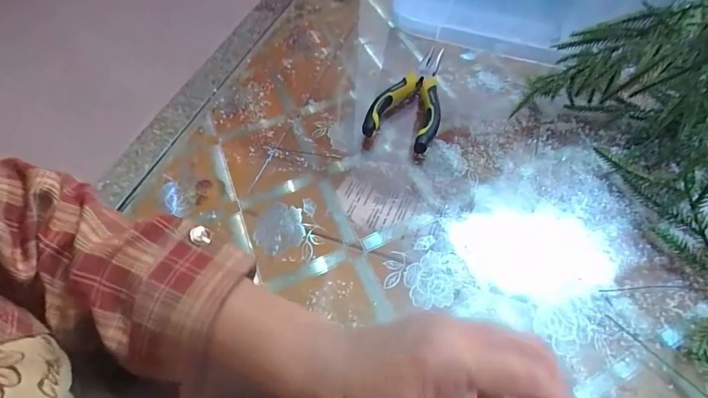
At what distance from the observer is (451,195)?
13.76 inches

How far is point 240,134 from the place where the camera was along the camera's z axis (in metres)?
0.381

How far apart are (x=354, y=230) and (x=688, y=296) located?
255 mm

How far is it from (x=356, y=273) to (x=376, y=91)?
211 millimetres

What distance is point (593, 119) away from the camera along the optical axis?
40.0 cm

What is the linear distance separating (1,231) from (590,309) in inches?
14.42

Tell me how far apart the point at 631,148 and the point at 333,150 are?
28.3 cm

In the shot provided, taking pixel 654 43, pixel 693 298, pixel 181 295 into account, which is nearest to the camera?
pixel 181 295

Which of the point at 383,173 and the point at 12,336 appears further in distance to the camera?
the point at 383,173

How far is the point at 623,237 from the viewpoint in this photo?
0.328 metres

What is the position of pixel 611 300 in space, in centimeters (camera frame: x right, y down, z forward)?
(19.2, 7.6, 29.8)

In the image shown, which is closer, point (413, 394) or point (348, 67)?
point (413, 394)

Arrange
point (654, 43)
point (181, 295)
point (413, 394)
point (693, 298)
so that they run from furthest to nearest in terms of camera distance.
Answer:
1. point (654, 43)
2. point (693, 298)
3. point (181, 295)
4. point (413, 394)

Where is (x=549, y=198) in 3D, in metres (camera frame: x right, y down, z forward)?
(0.172, 0.000, 0.352)

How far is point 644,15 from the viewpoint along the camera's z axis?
367 millimetres

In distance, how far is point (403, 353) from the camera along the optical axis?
18.1 cm

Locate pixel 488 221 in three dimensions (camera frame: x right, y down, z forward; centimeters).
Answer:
(11.1, 1.9, 33.1)

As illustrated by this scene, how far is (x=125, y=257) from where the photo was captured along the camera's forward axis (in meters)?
0.226

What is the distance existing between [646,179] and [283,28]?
40.8 cm

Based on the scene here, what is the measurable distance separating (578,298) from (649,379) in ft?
0.211

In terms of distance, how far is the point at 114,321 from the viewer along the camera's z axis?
219mm

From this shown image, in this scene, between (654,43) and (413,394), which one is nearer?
(413,394)

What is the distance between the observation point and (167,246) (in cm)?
23.6
